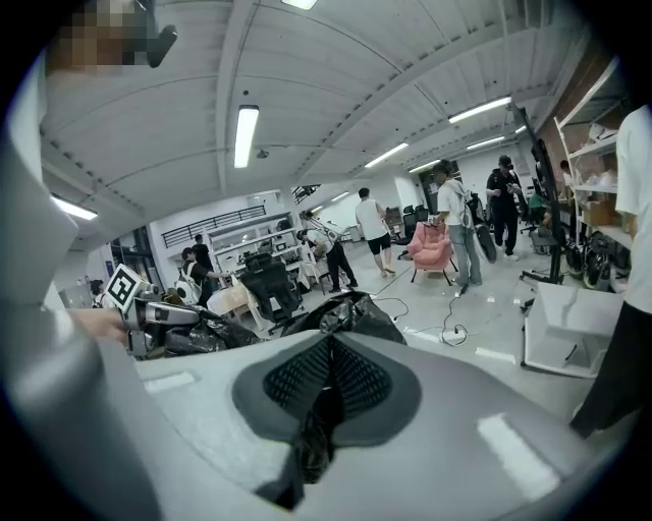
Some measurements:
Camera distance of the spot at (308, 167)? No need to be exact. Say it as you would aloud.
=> three hundred thirty-seven centimetres
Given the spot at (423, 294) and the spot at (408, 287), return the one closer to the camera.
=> the spot at (423, 294)
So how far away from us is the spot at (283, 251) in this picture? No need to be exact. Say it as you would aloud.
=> three hundred twenty-three centimetres
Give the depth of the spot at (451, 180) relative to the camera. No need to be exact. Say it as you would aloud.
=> one hundred forty centimetres
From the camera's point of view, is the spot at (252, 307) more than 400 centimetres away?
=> nope
